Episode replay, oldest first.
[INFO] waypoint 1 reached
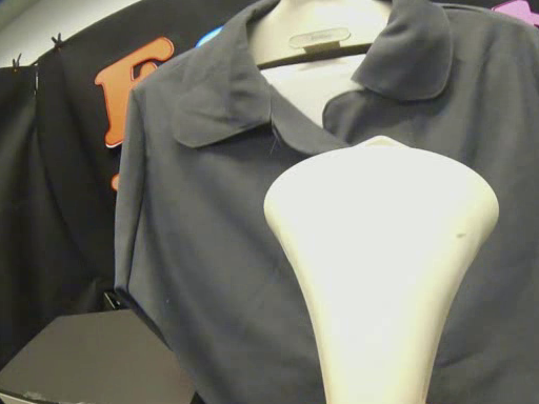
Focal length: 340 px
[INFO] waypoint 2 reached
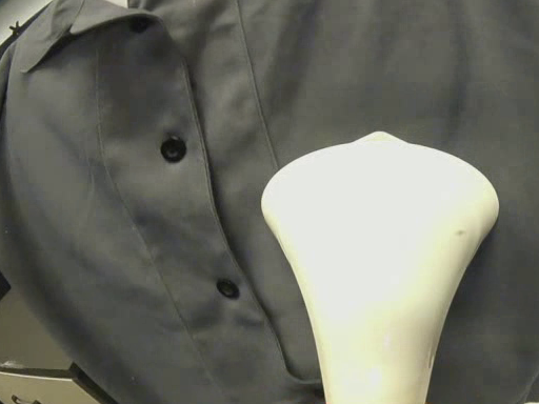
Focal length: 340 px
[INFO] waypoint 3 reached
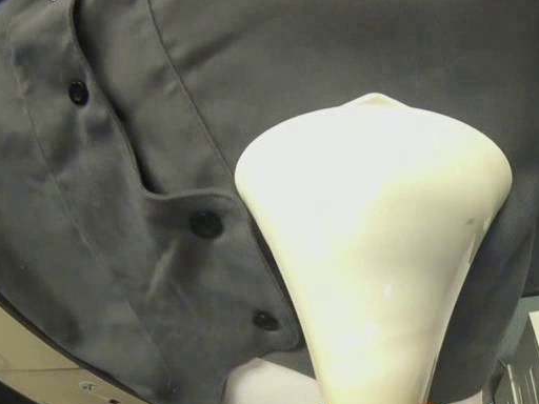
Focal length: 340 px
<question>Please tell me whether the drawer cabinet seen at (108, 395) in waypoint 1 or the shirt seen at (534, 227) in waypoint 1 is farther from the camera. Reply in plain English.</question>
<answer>Seen from the camera, of the drawer cabinet seen at (108, 395) in waypoint 1 and the shirt seen at (534, 227) in waypoint 1 the further one is the drawer cabinet.</answer>
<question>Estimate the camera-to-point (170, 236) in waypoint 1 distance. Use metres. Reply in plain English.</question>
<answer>Relative to the camera, point (170, 236) in waypoint 1 sits at a depth of 0.301m.</answer>
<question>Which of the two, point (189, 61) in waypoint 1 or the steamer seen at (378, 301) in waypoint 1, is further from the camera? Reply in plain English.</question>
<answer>Between point (189, 61) in waypoint 1 and the steamer seen at (378, 301) in waypoint 1, the more distant from the lens is point (189, 61) in waypoint 1.</answer>
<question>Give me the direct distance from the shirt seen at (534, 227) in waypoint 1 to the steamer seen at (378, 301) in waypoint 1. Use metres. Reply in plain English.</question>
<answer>The segment joining the shirt seen at (534, 227) in waypoint 1 and the steamer seen at (378, 301) in waypoint 1 has a length of 0.206m.</answer>
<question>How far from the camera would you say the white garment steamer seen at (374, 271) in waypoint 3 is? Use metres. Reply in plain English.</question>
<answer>The camera sees the white garment steamer seen at (374, 271) in waypoint 3 at a depth of 0.114m.</answer>
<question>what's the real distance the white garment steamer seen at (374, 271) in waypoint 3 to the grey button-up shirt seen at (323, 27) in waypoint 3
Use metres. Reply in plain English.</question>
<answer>distance from the white garment steamer seen at (374, 271) in waypoint 3 to the grey button-up shirt seen at (323, 27) in waypoint 3 is roughly 0.105m</answer>
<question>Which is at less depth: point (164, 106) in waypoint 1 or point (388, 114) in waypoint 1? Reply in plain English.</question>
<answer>Between point (164, 106) in waypoint 1 and point (388, 114) in waypoint 1, the one more in the foreground is point (388, 114) in waypoint 1.</answer>
